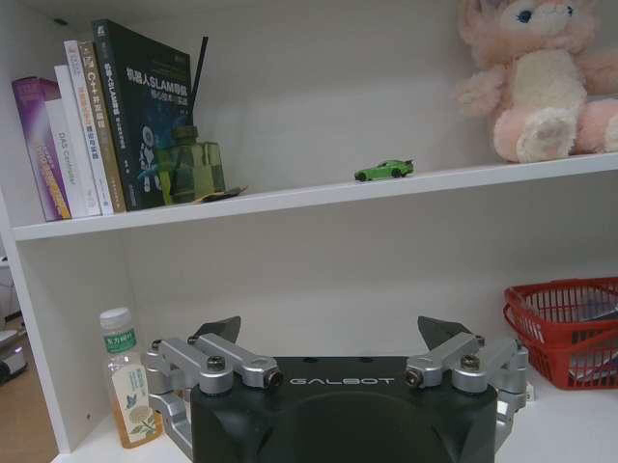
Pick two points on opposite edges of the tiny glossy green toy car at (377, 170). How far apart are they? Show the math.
Physical size ≈ 8.0 cm
Edges: (355, 173), (413, 166)
Size in the image = √((413 - 355)² + (173 - 166)²) = 58 px
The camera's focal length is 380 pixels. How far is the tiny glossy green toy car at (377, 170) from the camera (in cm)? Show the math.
Distance = focal length × physical size / size in the image = 380 × 8.0 / 58 = 52.4 cm
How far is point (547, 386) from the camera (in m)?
0.58
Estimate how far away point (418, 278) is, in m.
0.71
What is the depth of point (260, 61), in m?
0.67
